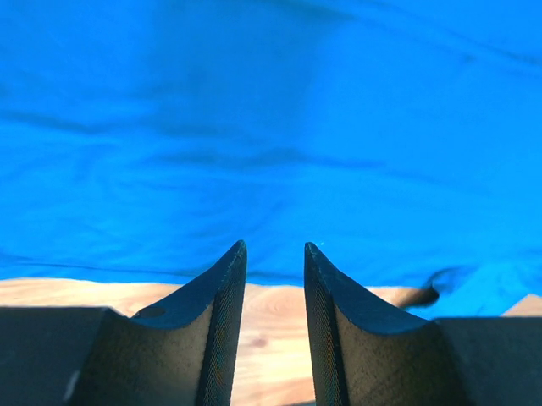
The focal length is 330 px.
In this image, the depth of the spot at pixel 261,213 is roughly 24 cm.
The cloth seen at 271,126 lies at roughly 21 cm from the camera.
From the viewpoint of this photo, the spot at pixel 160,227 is 22 cm away.
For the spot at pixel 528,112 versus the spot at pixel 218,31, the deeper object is the spot at pixel 528,112.
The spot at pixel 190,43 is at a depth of 17 cm.
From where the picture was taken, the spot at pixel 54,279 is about 22 cm away.
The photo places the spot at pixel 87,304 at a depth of 23 cm.
